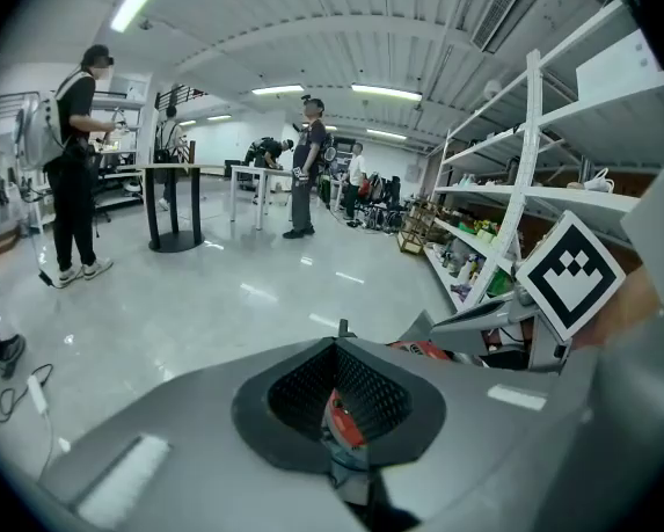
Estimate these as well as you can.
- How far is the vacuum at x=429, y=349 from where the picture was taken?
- About 39 cm from the camera.
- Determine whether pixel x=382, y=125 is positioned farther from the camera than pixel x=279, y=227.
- yes
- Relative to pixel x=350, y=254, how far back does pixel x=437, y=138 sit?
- Just about 205 cm.
